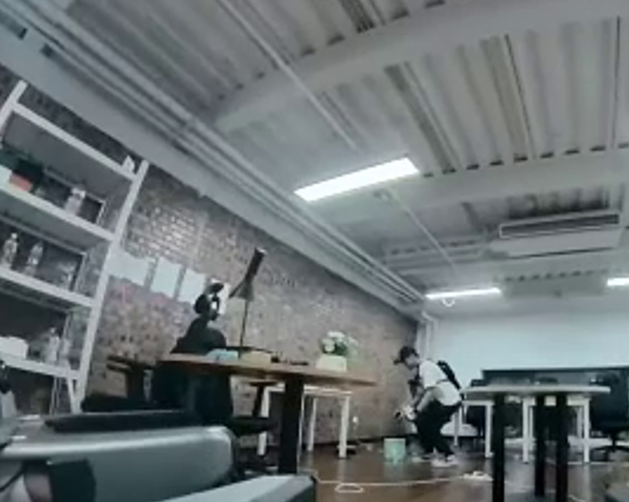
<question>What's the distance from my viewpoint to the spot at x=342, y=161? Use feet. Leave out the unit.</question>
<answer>11.9</answer>
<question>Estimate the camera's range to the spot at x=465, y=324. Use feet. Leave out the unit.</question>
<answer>16.9</answer>
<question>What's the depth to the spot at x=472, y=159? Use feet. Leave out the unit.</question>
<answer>10.5</answer>
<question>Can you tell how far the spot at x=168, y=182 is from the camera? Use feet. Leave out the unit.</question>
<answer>10.8</answer>
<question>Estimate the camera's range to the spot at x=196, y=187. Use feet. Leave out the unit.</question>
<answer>11.3</answer>
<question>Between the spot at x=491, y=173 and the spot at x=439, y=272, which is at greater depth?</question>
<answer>spot at x=439, y=272</answer>
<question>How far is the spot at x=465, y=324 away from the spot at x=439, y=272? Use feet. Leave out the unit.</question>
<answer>3.2</answer>
